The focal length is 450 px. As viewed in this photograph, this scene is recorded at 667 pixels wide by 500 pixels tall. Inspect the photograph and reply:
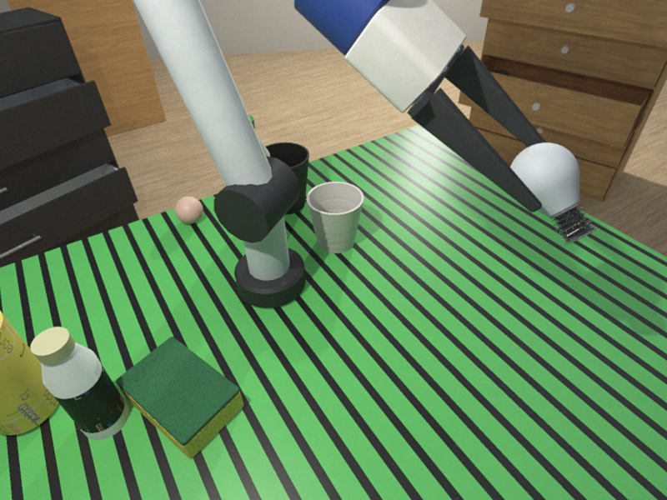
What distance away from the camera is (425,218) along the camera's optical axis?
714mm

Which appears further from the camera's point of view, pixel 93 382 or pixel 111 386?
pixel 111 386

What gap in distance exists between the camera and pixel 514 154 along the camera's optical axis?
203.5 cm

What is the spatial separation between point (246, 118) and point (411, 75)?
0.207 metres

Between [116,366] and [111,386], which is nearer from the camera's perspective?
[111,386]

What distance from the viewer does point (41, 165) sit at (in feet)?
4.716

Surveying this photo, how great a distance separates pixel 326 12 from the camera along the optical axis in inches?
12.25

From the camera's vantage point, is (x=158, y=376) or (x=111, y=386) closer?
(x=111, y=386)

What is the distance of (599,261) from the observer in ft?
2.075

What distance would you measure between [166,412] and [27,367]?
14.0cm

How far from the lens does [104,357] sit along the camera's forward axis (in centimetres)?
52.8

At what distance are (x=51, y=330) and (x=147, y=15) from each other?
28.8cm

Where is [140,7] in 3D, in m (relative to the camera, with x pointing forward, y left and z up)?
(0.391, 0.169, 0.212)

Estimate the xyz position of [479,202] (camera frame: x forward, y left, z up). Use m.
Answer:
(0.745, -0.244, 0.080)

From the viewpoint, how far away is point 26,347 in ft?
1.435

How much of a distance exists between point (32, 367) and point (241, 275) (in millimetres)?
238

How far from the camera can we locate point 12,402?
42.6cm
